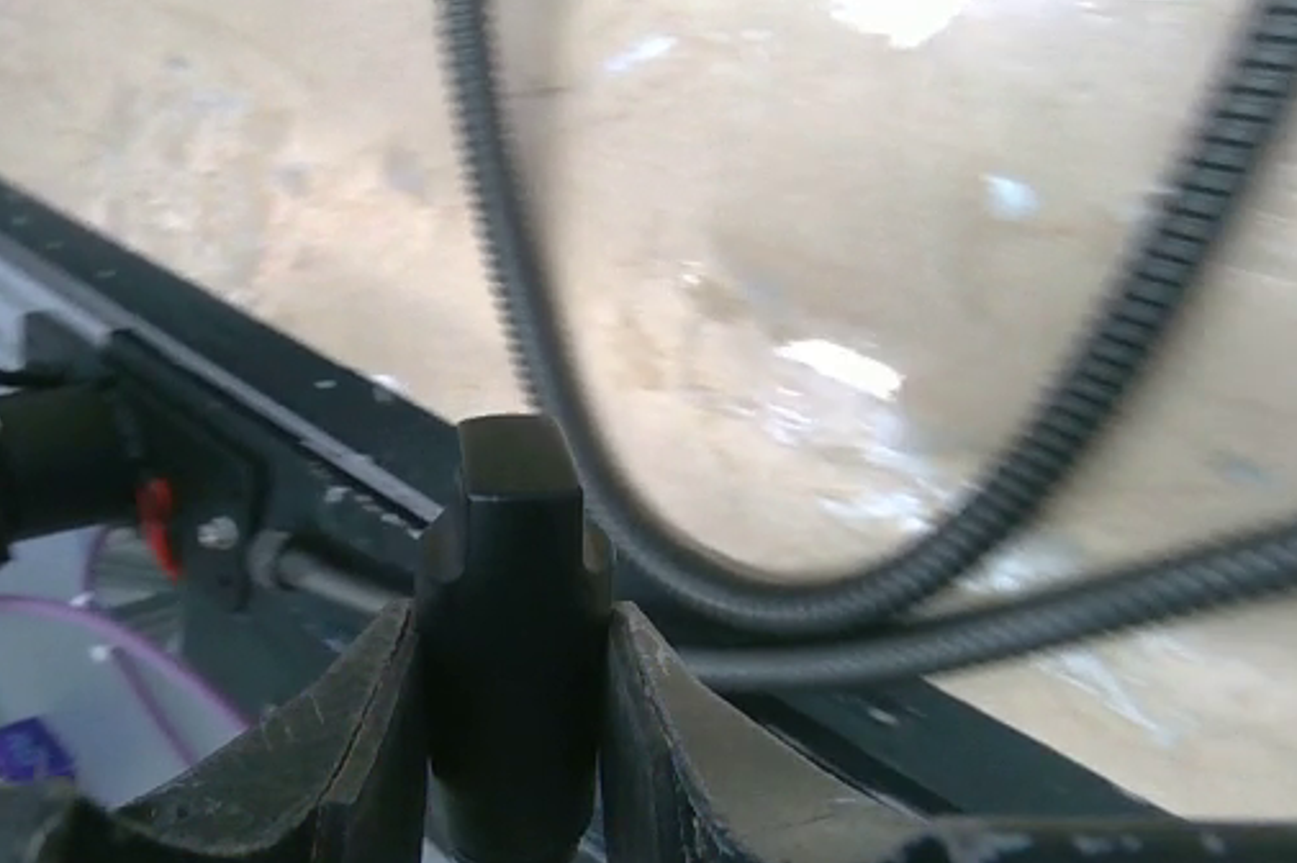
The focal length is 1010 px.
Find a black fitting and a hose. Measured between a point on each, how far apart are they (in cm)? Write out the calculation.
Black fitting: pixel (514, 597), depth ~ 11.8 cm
Hose: pixel (1257, 88), depth ~ 16.8 cm
Difference in the image plane ~ 14.8 cm
Depth difference = 16.8 - 11.8 = 5.0 cm
Distance = sqrt(difference in the image plane**2 + depth difference**2) = sqrt(14.8**2 + 5.0**2) = 15.6 cm
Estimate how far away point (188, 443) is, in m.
0.415
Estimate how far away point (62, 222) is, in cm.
48.3
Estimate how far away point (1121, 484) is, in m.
0.202
